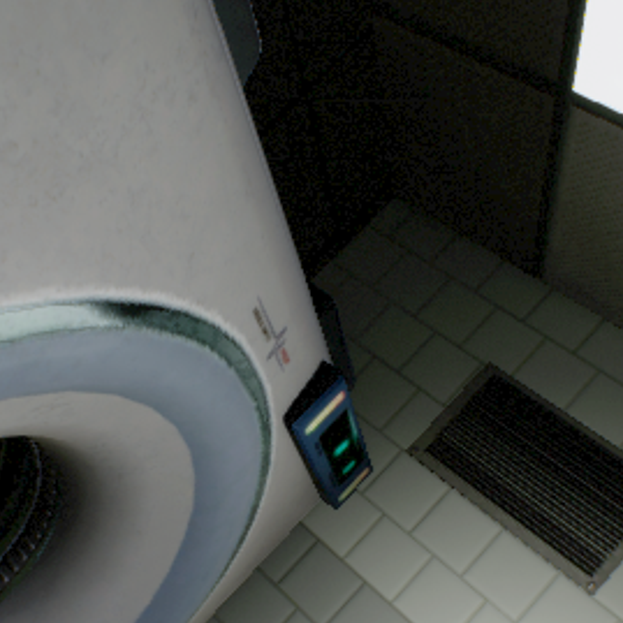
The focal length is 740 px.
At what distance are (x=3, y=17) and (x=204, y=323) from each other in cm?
65

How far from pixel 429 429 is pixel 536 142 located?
44.1 inches

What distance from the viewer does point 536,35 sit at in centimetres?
239

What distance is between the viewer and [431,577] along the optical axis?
2675 millimetres

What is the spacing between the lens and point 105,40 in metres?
1.03

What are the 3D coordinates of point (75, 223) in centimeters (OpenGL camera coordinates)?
(-35, 12, -110)

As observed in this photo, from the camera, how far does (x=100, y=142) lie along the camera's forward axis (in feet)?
3.57

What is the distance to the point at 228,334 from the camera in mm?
1520

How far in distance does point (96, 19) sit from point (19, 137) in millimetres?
176

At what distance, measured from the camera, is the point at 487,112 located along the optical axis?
2783mm

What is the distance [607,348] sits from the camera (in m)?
3.06

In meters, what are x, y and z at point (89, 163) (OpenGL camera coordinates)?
(-0.32, 0.20, -1.09)

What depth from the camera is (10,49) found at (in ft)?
3.06

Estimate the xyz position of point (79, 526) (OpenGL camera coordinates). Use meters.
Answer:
(-0.61, -0.57, -1.85)

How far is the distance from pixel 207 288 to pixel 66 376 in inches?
12.7

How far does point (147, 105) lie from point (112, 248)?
215 millimetres

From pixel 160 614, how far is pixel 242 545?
31 cm

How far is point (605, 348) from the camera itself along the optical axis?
3.06 metres
